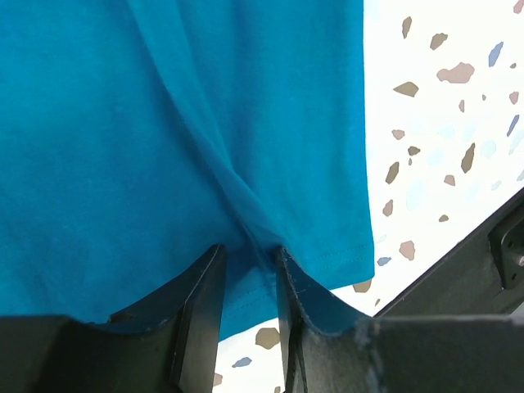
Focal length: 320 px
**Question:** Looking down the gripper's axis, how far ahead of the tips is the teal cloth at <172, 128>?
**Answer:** Roughly 2.6 cm.

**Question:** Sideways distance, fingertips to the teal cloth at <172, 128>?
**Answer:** 3.0 cm left to line up with the teal cloth at <172, 128>.

